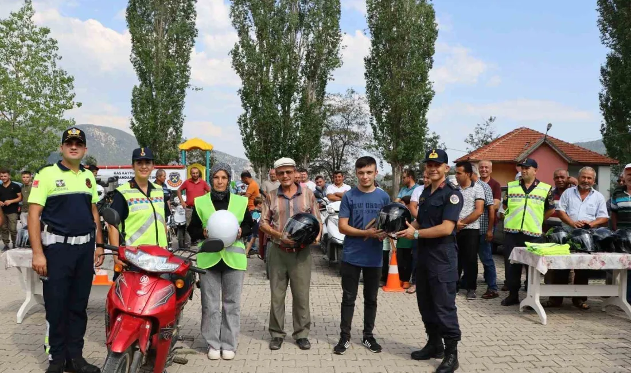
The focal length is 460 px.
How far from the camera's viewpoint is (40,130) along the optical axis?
2411 cm

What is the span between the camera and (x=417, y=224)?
448 cm

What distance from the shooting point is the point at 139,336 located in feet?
10.0

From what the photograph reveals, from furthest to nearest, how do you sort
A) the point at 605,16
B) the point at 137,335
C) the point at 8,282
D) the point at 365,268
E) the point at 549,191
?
the point at 605,16 → the point at 8,282 → the point at 549,191 → the point at 365,268 → the point at 137,335

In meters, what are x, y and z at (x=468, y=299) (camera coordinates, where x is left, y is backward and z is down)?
(-2.26, -6.74, 1.67)

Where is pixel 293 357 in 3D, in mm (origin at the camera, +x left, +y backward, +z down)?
(210, -4480, 1669)

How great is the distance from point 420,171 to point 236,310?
31982 millimetres

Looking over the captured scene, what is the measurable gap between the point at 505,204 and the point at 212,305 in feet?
16.9

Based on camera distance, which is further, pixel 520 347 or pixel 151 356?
pixel 520 347

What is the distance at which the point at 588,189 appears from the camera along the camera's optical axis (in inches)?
254

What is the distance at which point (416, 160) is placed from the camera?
25.5 m

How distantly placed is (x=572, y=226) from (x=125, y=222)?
5857 mm

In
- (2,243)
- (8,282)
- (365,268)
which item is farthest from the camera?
(2,243)

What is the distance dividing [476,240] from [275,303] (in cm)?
340

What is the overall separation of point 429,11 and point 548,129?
9577 millimetres

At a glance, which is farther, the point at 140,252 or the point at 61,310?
the point at 61,310

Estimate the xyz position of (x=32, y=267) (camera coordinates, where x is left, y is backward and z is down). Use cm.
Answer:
(232, -376, 66)

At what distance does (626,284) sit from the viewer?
5.91 m

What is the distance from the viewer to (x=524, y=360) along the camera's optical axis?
14.4 feet

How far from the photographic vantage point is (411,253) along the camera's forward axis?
747cm

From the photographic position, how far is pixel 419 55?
24.2m

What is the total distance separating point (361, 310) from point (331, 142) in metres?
35.5
